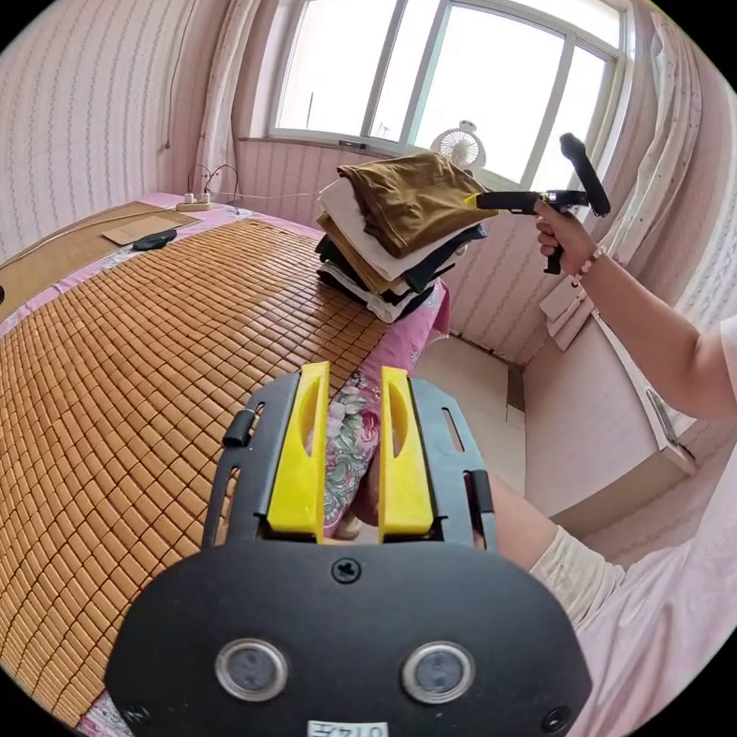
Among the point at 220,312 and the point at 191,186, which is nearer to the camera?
the point at 220,312

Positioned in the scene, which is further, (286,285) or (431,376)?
(431,376)

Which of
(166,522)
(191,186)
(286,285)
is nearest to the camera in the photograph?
(166,522)

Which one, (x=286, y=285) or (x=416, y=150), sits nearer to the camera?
(x=286, y=285)

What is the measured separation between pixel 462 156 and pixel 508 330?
0.987 meters

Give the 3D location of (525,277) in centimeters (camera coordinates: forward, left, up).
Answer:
(121.4, -83.8, 47.9)

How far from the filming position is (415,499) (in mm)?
67

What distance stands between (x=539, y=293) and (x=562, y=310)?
0.584 ft

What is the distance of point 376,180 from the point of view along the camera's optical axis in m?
0.413

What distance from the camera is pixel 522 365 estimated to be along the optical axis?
151.5cm

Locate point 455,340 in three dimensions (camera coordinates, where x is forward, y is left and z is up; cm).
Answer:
(157.6, -53.6, 16.9)

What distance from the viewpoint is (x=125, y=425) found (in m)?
0.271

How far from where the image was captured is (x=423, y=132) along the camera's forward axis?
1096mm

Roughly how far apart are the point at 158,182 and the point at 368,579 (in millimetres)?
2177

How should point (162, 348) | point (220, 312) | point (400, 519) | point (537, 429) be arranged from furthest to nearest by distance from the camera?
1. point (537, 429)
2. point (220, 312)
3. point (162, 348)
4. point (400, 519)

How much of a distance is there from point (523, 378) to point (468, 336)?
44.0 cm

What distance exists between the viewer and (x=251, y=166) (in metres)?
1.357

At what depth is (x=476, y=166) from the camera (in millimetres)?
992

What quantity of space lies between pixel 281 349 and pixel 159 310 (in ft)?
1.016

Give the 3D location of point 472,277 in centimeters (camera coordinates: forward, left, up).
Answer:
(134.1, -57.9, 49.9)

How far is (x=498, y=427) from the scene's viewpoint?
117.6cm

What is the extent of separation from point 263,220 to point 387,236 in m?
0.824

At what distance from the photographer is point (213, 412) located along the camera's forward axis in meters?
0.333
